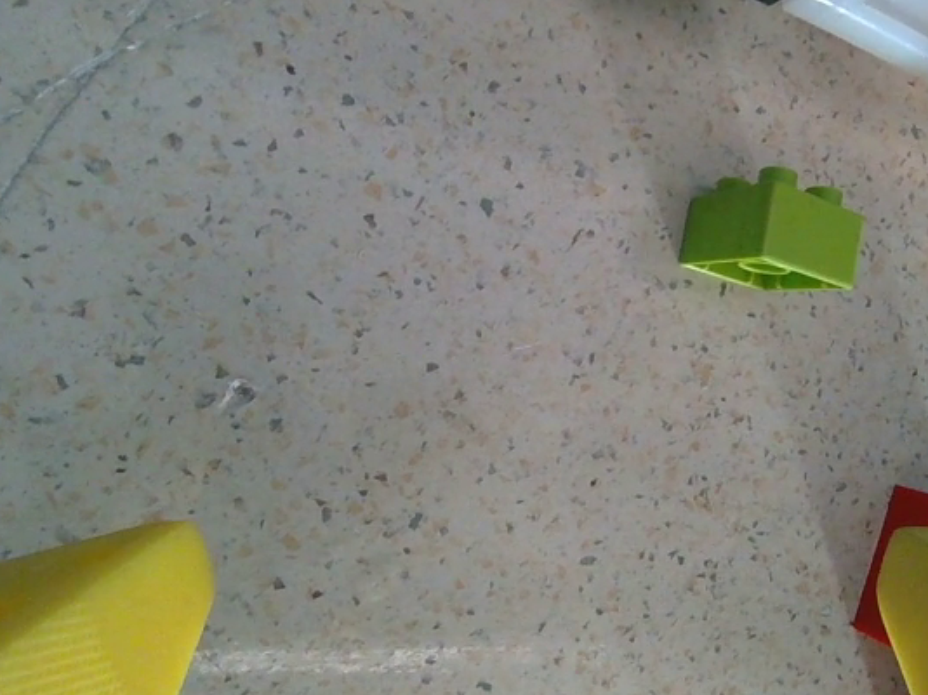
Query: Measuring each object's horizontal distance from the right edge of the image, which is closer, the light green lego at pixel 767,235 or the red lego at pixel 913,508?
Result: the red lego
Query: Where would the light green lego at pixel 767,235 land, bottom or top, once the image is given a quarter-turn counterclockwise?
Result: top
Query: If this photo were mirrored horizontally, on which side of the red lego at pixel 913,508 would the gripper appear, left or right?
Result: right
